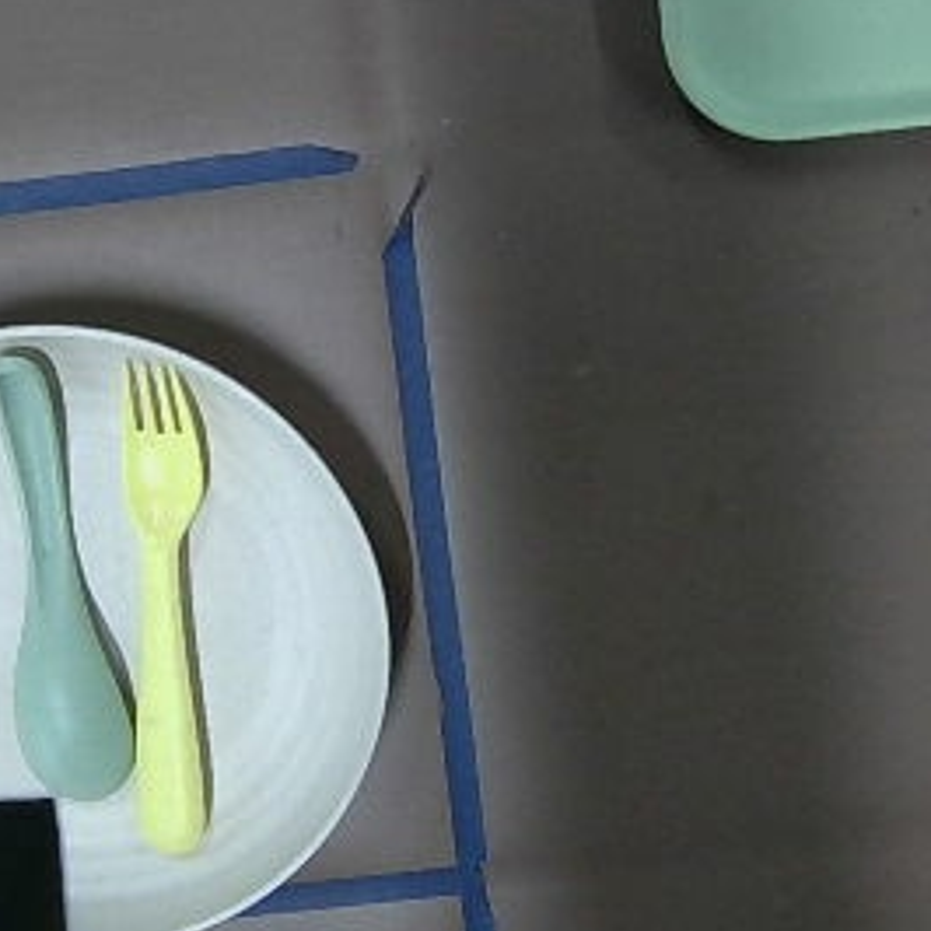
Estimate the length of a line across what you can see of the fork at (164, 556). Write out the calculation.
Actual span: about 15.7 cm
Endpoints: (163, 365), (168, 851)
Apparent span = sqrt((168 - 163)^2 + (851 - 365)^2) = 486 px
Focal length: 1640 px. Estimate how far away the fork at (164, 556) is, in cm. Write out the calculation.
Depth = focal length * actual span / apparent span = 1640 * 15.7 / 486 = 53.0 cm
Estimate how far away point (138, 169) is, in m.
0.493
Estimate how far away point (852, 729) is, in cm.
52.5
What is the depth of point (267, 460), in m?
0.505
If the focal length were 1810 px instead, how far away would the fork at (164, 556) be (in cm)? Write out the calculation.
Depth = focal length * actual span / apparent span = 1810 * 15.7 / 486 = 58.5 cm
